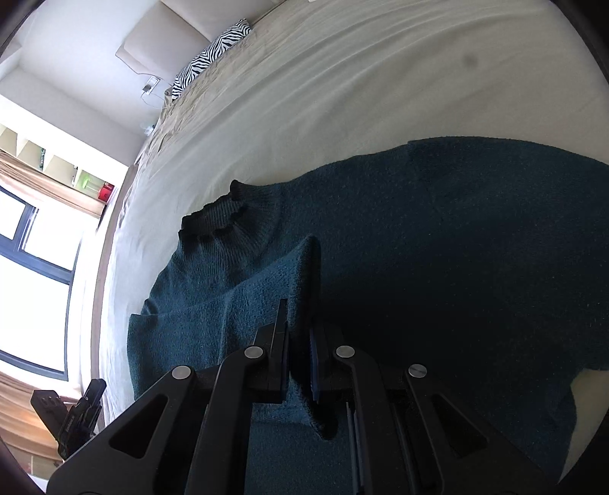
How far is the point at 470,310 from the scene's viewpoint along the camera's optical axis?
91 mm

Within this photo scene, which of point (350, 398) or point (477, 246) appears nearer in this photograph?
point (350, 398)

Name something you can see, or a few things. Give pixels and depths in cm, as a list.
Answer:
- bed (343, 75): 19.3 cm
- dark teal sweater (438, 235): 11.5 cm

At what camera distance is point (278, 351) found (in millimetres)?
80

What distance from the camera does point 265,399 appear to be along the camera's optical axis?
0.064 meters

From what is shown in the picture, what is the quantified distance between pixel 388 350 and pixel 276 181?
0.512ft

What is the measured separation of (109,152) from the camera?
4.190 feet

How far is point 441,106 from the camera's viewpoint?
4.94 inches

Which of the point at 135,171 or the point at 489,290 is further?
the point at 135,171

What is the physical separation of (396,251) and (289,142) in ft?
0.462

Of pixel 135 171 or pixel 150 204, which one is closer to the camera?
pixel 150 204

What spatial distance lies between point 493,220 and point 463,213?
0.019 metres

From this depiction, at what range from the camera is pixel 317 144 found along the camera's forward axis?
0.598ft

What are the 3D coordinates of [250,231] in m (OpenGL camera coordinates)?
(-0.041, 0.011, -0.194)

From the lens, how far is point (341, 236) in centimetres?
15.4

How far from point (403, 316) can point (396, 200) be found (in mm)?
72

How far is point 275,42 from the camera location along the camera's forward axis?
0.399 m

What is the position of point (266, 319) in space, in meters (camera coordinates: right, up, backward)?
(-0.021, -0.046, -0.140)
